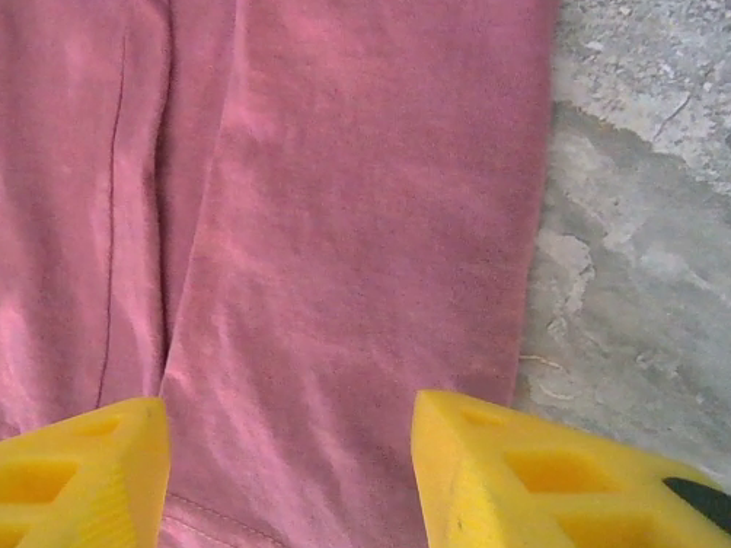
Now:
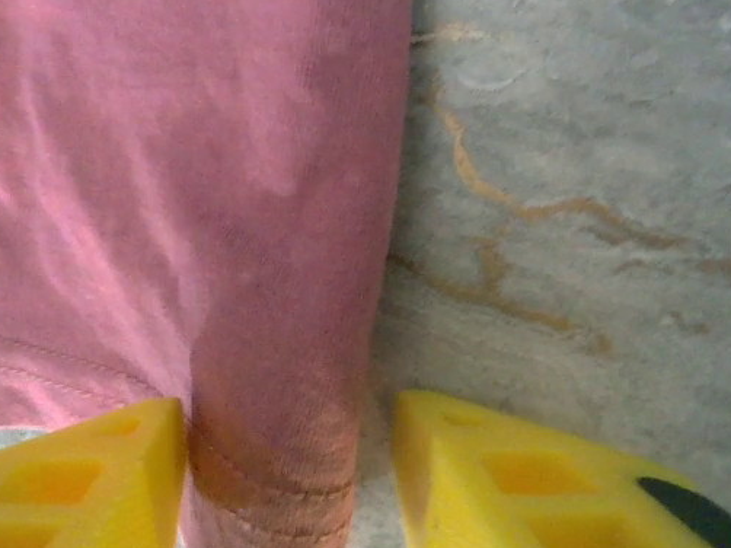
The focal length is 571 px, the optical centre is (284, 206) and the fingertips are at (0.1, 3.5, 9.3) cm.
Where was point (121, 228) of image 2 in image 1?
[290, 432]
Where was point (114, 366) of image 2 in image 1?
[263, 531]
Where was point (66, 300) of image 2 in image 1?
[224, 471]
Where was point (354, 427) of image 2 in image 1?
out of view
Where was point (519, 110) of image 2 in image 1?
[576, 415]
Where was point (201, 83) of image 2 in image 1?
[370, 350]
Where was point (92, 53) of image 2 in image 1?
[283, 303]
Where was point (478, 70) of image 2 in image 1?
[553, 385]
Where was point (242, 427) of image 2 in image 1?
out of view
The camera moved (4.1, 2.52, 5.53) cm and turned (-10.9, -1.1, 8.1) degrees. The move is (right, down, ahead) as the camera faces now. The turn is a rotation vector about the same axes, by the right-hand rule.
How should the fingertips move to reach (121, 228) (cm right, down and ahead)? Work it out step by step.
In image 1: (290, 432)
Lens distortion: small
Corrected for the turn = (290, 432) rotated by (10.9, 1.1, -8.1) degrees = (323, 311)
Shift in x = 323 - 121 = 202 px
Pixels from centre = 323 - 284 = 39 px
Depth = (focal length × move right - pixels from centre × move ahead) / shift = (571 × 4.1 - 39 × 5.53) / 202 = (2341.1 - 215.67) / 202 = 2125.43 / 202 = 10.5 cm
Right of the camera = (x - centre x) × depth / focal length = (121 - 284) × 10.5 / 571 = -3.0 cm
Down from the camera = (y - centre y) × depth / focal length = (228 - 206) × 10.5 / 571 = 0.4 cm
From the fingertips = (right, down, depth) - fingertips = (-3.0, 0.4, 10.5) - (0.1, 3.5, 9.3) = (-3.1, -3.1, 1.2) cm
Between the fingers? no
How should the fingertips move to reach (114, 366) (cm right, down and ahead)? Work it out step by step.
In image 1: (263, 531)
Lens distortion: small
Corrected for the turn = (263, 531) rotated by (10.9, 1.1, -8.1) degrees = (310, 399)
Shift in x = 310 - 114 = 196 px
Pixels from centre = 310 - 284 = 26 px
Depth = (focal length × move right - pixels from centre × move ahead) / shift = (571 × 4.1 - 26 × 5.53) / 196 = (2341.1 - 143.78) / 196 = 2197.32 / 196 = 11.2 cm
Right of the camera = (x - centre x) × depth / focal length = (114 - 284) × 11.2 / 571 = -3.3 cm
Down from the camera = (y - centre y) × depth / focal length = (366 - 206) × 11.2 / 571 = 3.1 cm
From the fingertips = (right, down, depth) - fingertips = (-3.3, 3.1, 11.2) - (0.1, 3.5, 9.3) = (-3.4, -0.4, 1.9) cm
Between the fingers? no
